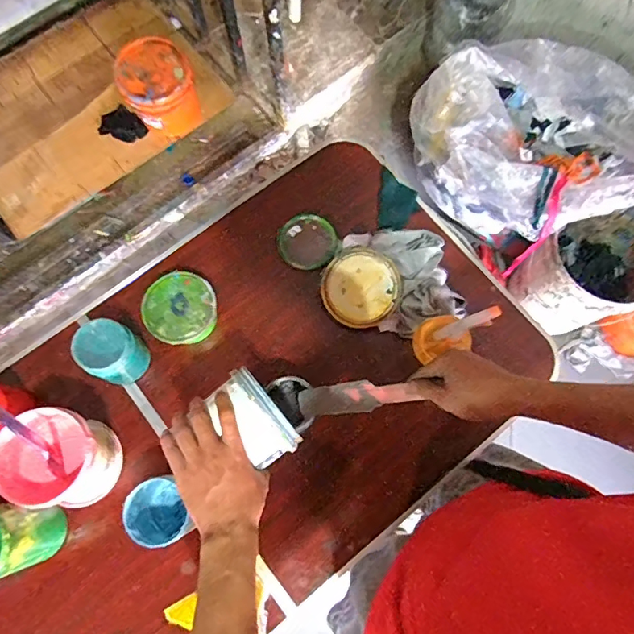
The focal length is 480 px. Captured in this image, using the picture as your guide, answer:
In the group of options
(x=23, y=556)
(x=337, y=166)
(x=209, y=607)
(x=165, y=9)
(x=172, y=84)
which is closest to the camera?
(x=209, y=607)

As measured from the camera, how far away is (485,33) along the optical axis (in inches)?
54.82

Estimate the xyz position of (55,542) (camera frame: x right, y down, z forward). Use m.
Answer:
(-0.381, 0.332, 0.699)

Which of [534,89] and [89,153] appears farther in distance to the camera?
[89,153]

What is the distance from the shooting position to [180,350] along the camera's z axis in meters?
0.811

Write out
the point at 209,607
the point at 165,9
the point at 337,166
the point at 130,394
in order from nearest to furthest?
the point at 209,607 → the point at 130,394 → the point at 337,166 → the point at 165,9

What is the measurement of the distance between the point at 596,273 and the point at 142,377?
1.192 m

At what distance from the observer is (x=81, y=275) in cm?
146.7

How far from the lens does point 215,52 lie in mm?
1619

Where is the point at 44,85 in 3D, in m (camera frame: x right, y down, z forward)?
(-0.852, -0.723, 1.552)

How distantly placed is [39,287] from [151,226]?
0.360 metres

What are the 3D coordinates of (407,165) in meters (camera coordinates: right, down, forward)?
(0.315, -0.521, 1.655)

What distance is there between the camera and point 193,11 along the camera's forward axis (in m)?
1.532

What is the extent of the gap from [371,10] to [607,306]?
1154 mm

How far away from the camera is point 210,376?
787 mm

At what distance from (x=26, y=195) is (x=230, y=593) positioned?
1.457 meters

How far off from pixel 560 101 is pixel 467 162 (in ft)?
0.895

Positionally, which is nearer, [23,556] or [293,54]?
[23,556]

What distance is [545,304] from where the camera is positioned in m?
1.307

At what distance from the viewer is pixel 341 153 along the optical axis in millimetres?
886

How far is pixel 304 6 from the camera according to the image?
159.4 centimetres

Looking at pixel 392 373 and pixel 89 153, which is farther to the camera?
pixel 89 153

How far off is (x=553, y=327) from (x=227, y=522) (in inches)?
46.28
